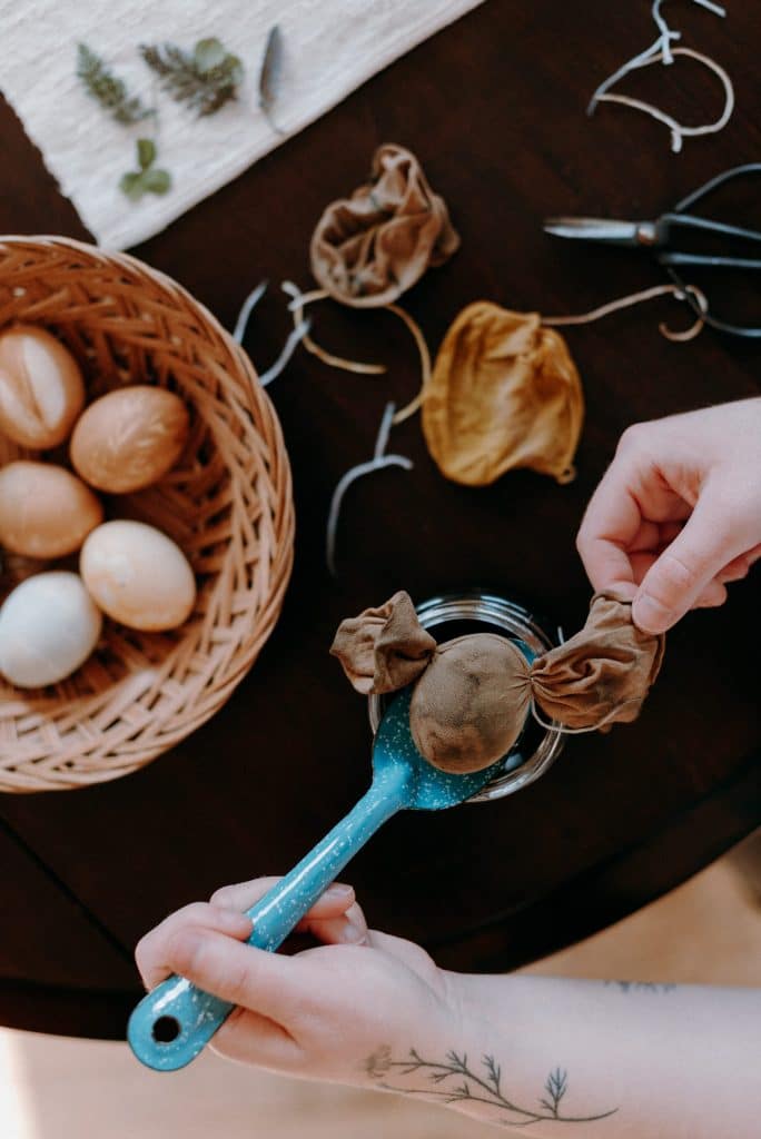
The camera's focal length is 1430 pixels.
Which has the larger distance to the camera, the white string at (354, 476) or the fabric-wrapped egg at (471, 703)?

white string

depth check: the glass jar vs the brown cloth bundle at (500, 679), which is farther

glass jar

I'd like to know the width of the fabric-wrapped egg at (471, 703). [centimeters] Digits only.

4.3

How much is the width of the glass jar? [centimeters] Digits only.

9.2

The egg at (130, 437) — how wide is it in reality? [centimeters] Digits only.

4.7

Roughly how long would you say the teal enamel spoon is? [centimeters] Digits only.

21.5

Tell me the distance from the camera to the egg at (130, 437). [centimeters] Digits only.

66.4

